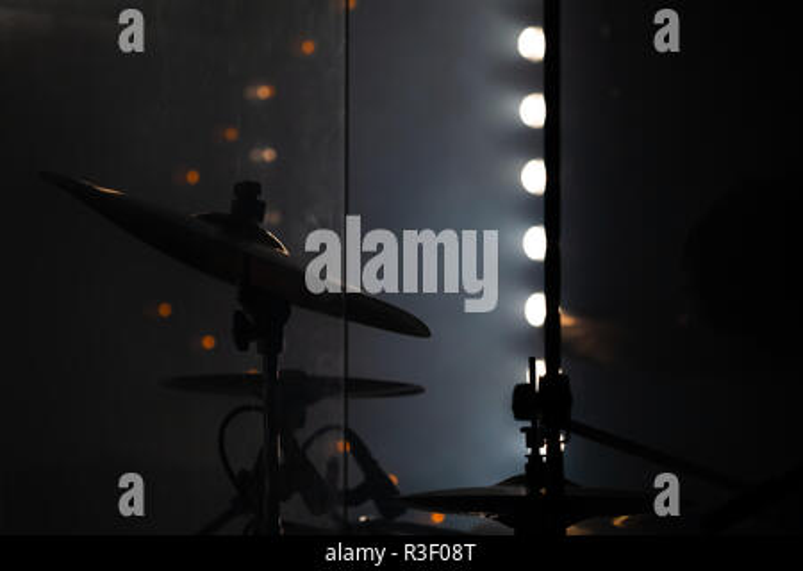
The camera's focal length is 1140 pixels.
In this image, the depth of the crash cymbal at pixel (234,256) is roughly 1.15 metres.
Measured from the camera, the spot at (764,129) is 1.54 metres away.
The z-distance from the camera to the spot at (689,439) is 1.55 metres.
